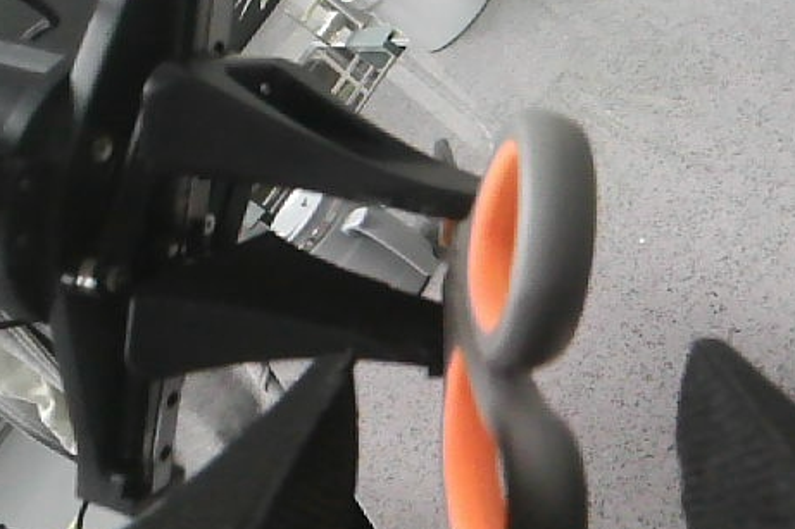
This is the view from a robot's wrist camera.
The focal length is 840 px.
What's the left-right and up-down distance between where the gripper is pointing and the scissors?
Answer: Left by 0.0 cm, up by 2.1 cm.
